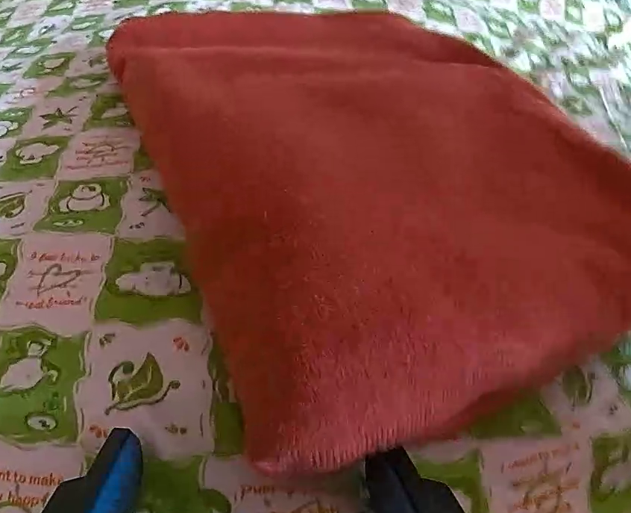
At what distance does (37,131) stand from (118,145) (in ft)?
0.204

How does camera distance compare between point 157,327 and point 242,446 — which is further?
point 157,327

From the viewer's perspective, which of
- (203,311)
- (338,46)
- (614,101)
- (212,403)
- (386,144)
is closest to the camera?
(212,403)

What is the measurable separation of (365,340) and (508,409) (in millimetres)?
67

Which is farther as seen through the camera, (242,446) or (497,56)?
(497,56)

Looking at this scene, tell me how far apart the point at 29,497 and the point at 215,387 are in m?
0.065

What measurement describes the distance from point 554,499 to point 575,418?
34mm

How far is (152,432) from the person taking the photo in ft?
0.379

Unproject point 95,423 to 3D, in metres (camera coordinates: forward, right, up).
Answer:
(0.114, -0.062, -0.047)

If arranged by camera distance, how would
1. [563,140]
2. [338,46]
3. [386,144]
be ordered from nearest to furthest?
[386,144]
[563,140]
[338,46]

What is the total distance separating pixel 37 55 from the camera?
0.317 meters

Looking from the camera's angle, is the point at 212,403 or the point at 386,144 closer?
the point at 212,403

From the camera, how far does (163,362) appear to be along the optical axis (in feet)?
0.440

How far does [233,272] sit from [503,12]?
0.566 meters

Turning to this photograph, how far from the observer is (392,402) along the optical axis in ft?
0.346

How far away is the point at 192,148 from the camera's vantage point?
0.547 ft

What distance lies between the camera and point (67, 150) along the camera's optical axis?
0.218m

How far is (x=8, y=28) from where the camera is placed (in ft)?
1.182

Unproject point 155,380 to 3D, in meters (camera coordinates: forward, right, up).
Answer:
(0.129, -0.048, -0.037)

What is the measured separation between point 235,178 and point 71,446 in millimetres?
99

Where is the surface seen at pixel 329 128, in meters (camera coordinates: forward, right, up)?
(0.178, 0.006, 0.051)

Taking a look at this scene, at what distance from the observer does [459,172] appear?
17.2 centimetres

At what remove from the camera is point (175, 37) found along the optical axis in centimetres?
26.2
